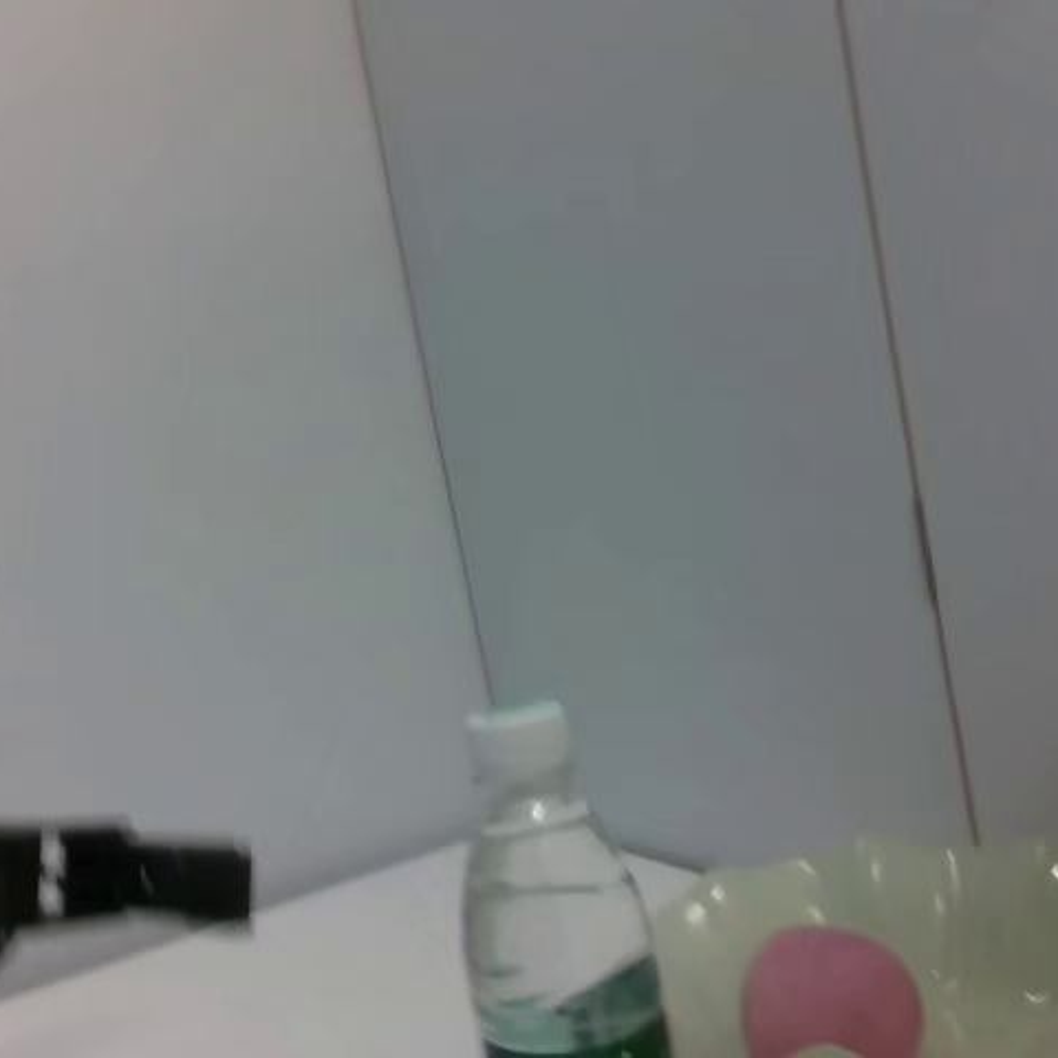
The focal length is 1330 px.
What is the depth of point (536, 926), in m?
0.400
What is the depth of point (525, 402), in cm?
84.6
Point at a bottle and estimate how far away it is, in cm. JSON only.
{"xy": [556, 926], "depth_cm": 39.9}
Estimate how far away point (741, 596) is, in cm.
70.8
